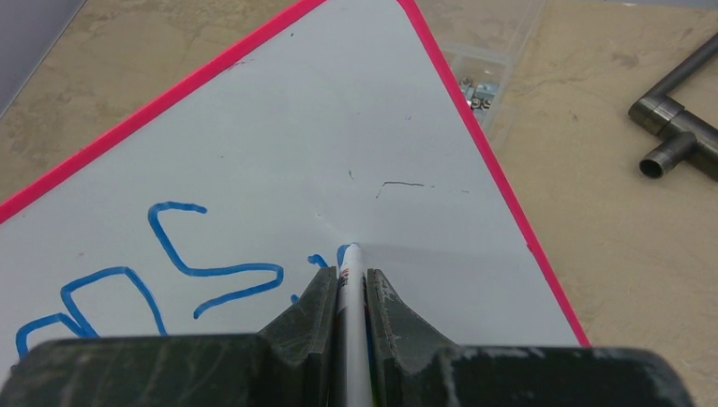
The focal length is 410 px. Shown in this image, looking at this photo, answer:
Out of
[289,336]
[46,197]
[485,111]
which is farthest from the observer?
[485,111]

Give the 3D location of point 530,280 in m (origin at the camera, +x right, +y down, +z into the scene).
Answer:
(0.088, 0.040, 0.208)

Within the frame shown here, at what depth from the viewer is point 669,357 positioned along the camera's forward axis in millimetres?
277

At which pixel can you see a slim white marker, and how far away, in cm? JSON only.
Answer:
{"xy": [350, 263], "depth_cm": 14.7}

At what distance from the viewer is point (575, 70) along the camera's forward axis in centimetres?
37.9

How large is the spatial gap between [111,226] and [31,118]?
1.647 ft

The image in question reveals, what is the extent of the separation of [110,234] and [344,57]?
0.113 meters

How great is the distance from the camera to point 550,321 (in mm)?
218

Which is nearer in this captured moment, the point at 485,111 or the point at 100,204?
the point at 100,204

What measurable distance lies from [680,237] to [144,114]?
0.364 metres

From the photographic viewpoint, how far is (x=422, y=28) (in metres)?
0.163

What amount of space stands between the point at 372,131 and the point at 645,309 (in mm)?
260

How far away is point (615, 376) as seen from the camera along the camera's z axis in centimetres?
3.3

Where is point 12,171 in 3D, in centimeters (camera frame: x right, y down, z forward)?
(-42.1, -3.9, 48.9)

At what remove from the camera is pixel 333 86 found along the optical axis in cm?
16.1

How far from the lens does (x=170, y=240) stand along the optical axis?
161mm

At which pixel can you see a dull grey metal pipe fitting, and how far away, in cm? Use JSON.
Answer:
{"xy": [695, 128], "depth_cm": 31.0}

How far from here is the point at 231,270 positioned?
0.170m
